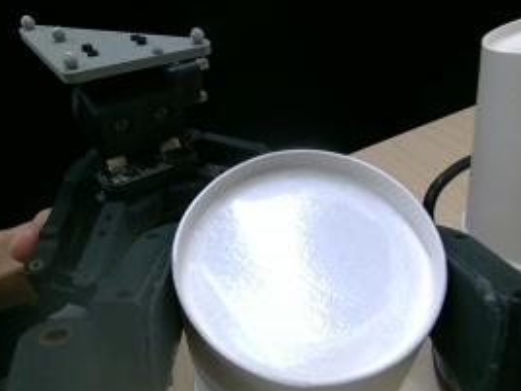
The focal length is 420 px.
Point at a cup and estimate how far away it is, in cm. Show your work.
Pixel: (312, 269)
Edges: (183, 305), (440, 305)
Size in pixels = 440 − 183 = 257 px
True size ≈ 4.7 cm
Distance from the camera = focal length × true size / size in pixels = 420 × 4.7 / 257 = 7.7 cm
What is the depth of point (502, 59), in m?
0.153
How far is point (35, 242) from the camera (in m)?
0.177
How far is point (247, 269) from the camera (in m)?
0.083
